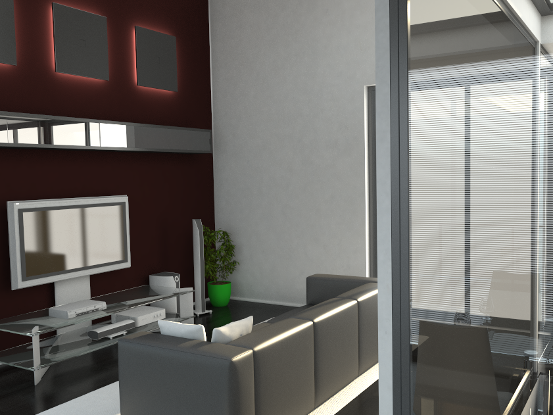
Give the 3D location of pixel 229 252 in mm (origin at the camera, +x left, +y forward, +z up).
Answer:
(616, 7590, -583)

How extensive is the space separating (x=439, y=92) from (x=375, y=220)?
17.0 feet

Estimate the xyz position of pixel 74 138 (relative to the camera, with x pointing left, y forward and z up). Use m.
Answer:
(1.97, 5.72, 0.67)

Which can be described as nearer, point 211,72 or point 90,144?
point 90,144

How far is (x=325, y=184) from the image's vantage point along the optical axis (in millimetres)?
7137

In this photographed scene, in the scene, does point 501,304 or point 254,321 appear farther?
point 254,321

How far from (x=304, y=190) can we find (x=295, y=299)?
4.62ft

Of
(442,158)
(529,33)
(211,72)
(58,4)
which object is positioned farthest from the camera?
(211,72)

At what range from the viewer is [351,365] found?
460 centimetres

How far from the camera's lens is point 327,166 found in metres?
7.11

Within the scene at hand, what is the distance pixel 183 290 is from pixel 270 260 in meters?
1.54

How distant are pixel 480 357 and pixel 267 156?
19.4 ft

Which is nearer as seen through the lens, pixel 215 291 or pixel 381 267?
pixel 381 267

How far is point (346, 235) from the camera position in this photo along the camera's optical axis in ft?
23.1

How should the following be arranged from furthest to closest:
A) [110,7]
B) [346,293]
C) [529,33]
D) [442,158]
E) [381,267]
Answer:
[110,7] → [346,293] → [381,267] → [442,158] → [529,33]

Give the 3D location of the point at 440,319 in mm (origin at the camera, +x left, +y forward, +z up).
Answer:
(-525, 1860, -359)

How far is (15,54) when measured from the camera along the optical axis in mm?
5439

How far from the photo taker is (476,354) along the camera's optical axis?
1.81 meters

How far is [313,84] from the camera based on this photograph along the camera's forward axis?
7.14m

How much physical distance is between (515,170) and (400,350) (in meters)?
0.69

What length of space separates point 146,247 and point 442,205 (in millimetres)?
5557

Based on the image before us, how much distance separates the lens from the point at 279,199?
24.6 ft

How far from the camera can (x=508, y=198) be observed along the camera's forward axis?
5.67 feet
